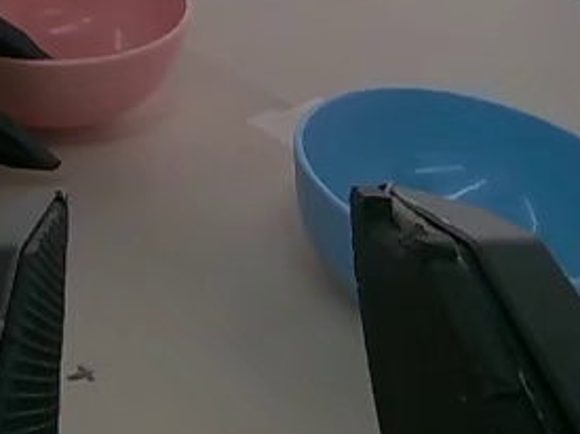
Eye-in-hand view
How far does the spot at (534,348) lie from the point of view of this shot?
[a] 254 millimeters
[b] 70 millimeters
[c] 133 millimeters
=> [b] 70 millimeters
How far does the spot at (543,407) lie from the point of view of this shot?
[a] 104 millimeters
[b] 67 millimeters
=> [b] 67 millimeters
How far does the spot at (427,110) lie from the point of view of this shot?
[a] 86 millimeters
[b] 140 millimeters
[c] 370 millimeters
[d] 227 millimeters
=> [c] 370 millimeters
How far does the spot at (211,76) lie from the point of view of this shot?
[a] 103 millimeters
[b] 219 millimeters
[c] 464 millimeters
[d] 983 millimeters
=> [c] 464 millimeters
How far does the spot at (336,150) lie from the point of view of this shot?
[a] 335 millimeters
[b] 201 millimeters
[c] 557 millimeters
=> [a] 335 millimeters
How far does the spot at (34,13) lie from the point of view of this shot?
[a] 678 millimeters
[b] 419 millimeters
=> [b] 419 millimeters
